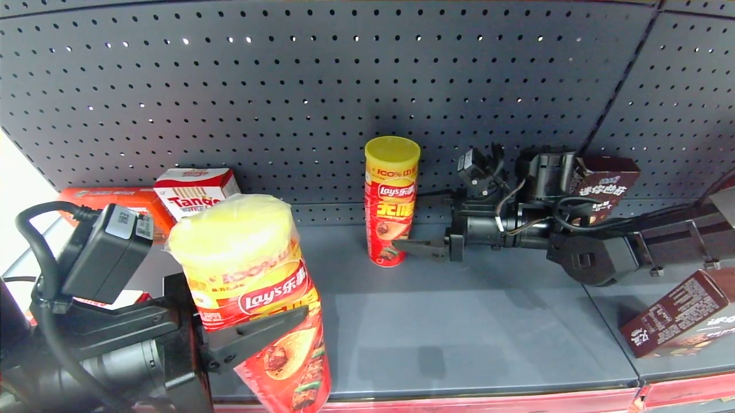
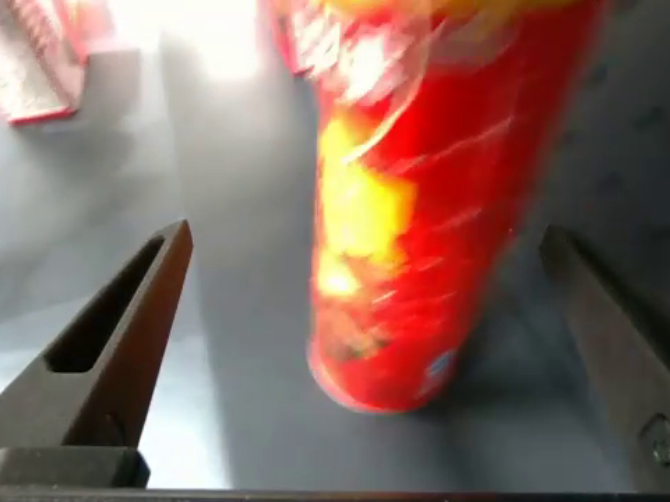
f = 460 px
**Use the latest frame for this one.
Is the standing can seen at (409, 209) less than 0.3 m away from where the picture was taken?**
yes

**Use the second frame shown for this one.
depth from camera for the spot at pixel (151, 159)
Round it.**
0.32 m

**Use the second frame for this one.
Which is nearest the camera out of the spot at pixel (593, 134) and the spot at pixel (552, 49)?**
the spot at pixel (552, 49)

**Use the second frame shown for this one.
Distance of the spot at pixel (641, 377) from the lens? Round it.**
0.08 m

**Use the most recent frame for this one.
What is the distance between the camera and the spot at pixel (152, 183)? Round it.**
0.30 m

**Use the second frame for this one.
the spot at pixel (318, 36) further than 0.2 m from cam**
no

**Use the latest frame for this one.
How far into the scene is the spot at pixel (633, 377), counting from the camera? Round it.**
0.08 m

